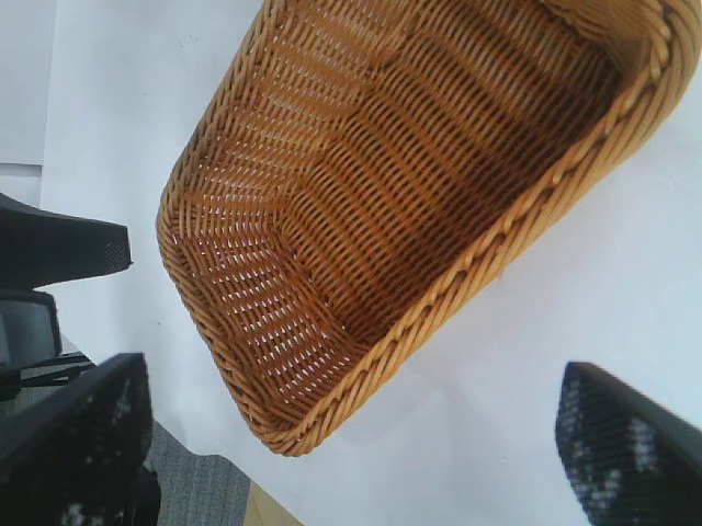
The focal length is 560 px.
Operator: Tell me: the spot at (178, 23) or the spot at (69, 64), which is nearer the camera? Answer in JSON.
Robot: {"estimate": "spot at (178, 23)"}
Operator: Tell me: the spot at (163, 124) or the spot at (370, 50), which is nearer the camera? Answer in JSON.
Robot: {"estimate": "spot at (370, 50)"}
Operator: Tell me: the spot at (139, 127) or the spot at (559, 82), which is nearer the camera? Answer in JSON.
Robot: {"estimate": "spot at (559, 82)"}
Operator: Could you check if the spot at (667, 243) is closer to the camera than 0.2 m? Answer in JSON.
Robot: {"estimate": false}
